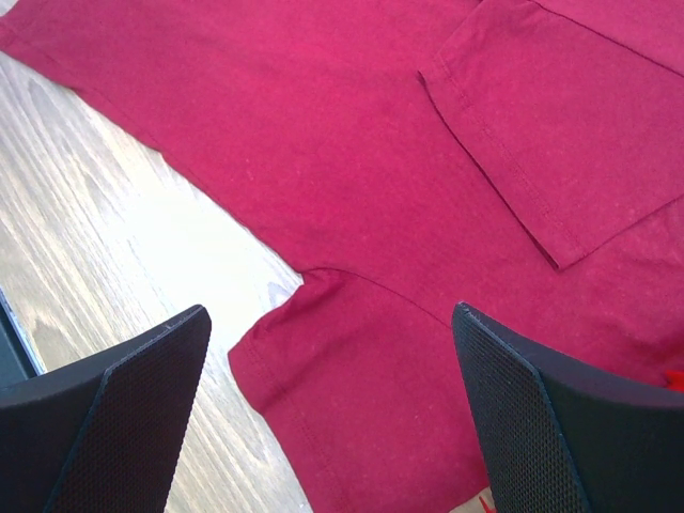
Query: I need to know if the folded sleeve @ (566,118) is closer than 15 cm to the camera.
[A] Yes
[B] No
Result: B
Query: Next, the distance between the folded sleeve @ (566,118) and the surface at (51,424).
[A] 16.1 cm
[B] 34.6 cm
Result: B
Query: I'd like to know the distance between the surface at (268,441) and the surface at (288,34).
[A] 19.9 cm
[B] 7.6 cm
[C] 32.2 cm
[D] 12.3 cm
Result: C
